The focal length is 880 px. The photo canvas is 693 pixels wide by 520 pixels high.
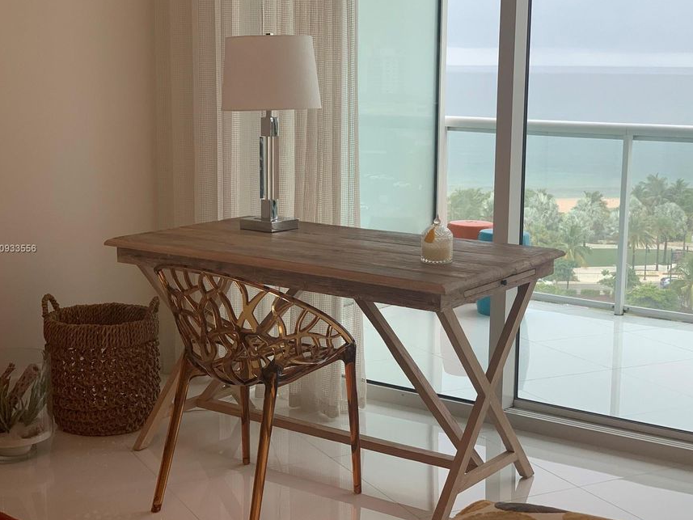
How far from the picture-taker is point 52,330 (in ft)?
10.2

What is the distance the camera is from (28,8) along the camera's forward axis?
324cm

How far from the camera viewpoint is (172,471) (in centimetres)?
290

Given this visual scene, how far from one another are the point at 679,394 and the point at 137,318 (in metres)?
1.98

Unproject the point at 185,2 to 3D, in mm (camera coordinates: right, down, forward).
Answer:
(-641, -1024, 3512)

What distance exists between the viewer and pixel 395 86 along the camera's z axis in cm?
342

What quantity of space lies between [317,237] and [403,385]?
1009 millimetres

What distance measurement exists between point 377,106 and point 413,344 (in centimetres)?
95

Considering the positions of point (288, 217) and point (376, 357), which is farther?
point (376, 357)

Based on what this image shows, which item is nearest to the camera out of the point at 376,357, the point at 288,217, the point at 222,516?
the point at 222,516

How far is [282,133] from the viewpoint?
3319 millimetres

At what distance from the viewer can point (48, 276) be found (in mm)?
3430

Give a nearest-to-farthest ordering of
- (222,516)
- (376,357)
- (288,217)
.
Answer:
(222,516)
(288,217)
(376,357)

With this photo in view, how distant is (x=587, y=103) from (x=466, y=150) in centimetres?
48

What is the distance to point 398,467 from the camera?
294 cm

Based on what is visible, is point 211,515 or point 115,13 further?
point 115,13

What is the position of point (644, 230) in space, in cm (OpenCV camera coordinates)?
(103, -10, 306)

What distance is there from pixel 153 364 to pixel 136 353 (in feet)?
0.40

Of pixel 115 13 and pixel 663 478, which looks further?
pixel 115 13

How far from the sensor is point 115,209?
365 cm

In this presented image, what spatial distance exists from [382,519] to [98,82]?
81.2 inches

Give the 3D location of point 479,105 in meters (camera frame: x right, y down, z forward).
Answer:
(0.49, -0.57, 3.26)

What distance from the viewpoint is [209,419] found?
338cm
